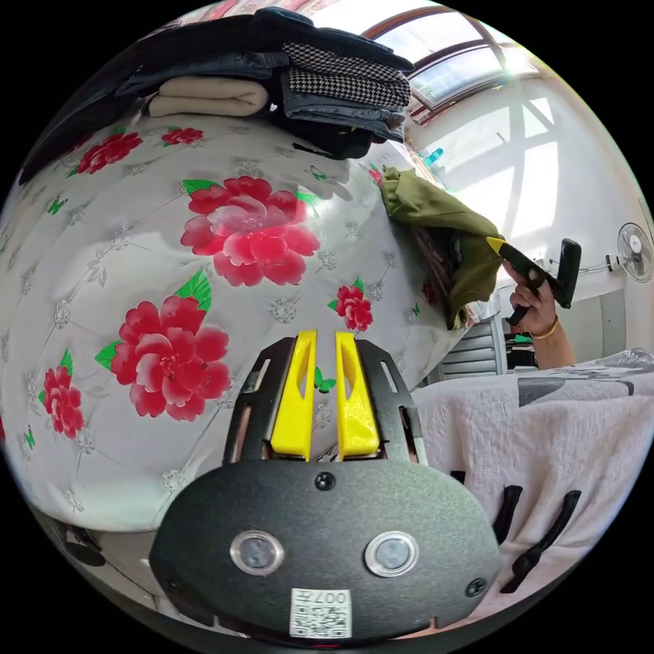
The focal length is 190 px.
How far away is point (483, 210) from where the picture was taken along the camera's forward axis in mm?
986

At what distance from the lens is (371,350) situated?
104 millimetres

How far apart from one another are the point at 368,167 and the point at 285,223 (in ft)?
1.406

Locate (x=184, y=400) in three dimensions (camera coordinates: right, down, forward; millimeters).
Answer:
(-129, 61, 135)

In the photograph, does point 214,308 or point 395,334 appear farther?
point 395,334

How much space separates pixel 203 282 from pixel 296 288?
0.346ft

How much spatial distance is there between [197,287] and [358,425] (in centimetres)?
18.7

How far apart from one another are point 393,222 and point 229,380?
1.582 ft

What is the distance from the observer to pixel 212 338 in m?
0.163

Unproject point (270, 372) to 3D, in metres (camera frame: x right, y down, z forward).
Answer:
(-0.028, 0.019, 0.087)

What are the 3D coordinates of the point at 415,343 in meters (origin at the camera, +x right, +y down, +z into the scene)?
(0.170, 0.021, 0.352)

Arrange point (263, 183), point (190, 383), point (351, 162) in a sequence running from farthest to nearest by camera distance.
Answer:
point (351, 162), point (263, 183), point (190, 383)

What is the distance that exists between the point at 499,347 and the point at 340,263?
1516 millimetres

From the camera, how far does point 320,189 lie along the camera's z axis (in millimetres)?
290

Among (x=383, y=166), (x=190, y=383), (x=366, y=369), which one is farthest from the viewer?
(x=383, y=166)

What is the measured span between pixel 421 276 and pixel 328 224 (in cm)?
28.1

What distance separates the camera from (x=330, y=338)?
0.237 metres

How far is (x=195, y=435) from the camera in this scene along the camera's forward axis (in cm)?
13.1

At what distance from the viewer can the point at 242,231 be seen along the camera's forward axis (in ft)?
0.644

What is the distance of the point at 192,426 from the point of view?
13.1cm

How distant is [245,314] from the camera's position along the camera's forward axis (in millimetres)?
185

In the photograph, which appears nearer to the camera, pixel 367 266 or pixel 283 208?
pixel 283 208
